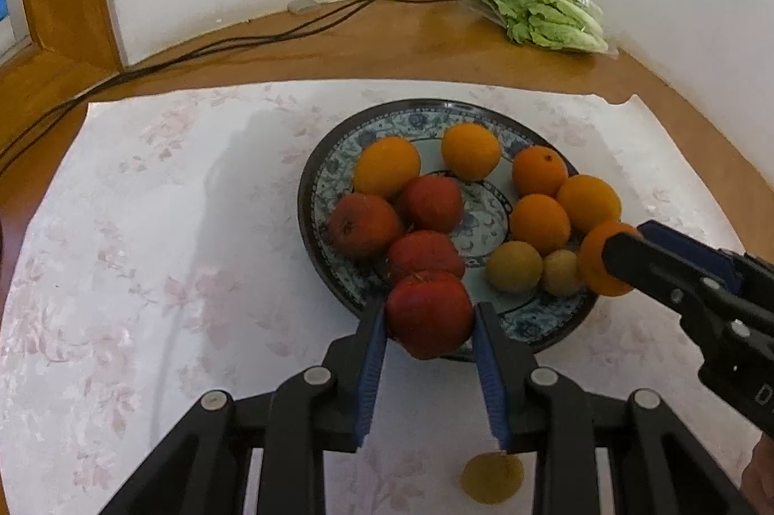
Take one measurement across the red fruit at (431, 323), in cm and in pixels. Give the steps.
Physical size ≈ 2.9 cm
Opposite edges: (415, 274), (442, 354)
Apparent size = √((442 − 415)² + (354 − 274)²) = 84 px
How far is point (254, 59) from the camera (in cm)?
28.5
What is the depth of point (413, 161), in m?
0.177
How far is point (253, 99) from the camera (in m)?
0.242
